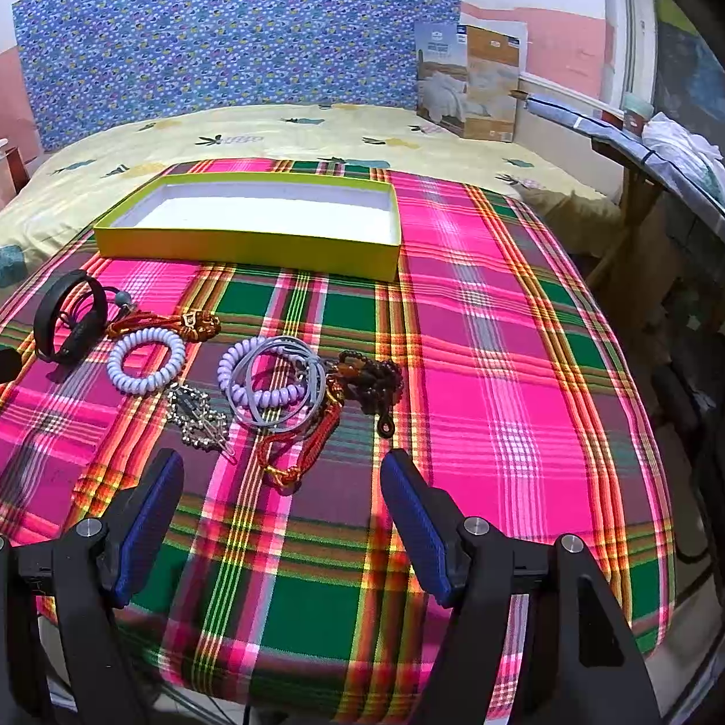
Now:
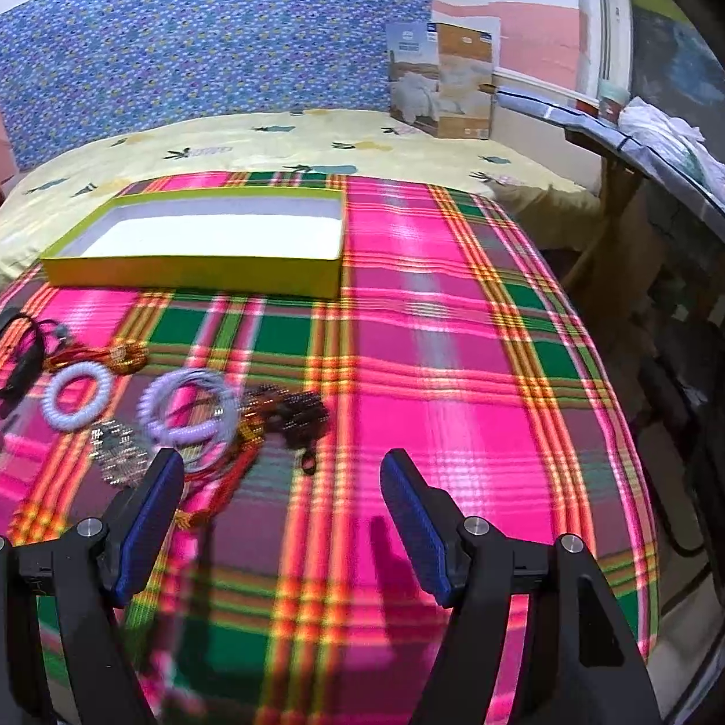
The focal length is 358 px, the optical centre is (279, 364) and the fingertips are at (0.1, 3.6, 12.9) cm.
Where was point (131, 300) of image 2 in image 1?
[193, 272]
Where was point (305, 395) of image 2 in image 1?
[384, 363]
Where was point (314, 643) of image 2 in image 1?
[401, 592]
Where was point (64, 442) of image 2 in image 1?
[133, 405]
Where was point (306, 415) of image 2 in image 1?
[384, 382]
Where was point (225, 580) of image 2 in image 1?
[314, 535]
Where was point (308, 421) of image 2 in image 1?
[385, 388]
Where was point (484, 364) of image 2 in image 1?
[526, 349]
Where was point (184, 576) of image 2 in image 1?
[272, 532]
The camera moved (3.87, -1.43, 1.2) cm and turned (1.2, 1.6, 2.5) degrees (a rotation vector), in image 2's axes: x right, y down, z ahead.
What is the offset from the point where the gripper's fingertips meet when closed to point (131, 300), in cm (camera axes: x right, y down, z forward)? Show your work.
Same point in image 1: (193, 272)
Lens distortion: too large to triangulate
Depth: about 27.3 cm
Right of the camera: about -12.2 cm
Down from the camera: about -5.2 cm
Offset = (right, down, depth) - fingertips = (-12.2, -5.2, 27.3) - (0.1, 3.6, 12.9) = (-12.3, -8.8, 14.4) cm
Between the fingers? no
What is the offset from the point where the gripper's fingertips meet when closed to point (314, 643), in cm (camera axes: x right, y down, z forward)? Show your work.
Same point in image 1: (401, 592)
Lens distortion: too large to triangulate
Depth: about 11.2 cm
Right of the camera: about 1.4 cm
Down from the camera: about 11.3 cm
Offset = (right, down, depth) - fingertips = (1.4, 11.3, 11.2) - (0.1, 3.6, 12.9) = (1.3, 7.7, -1.7) cm
Between the fingers? no
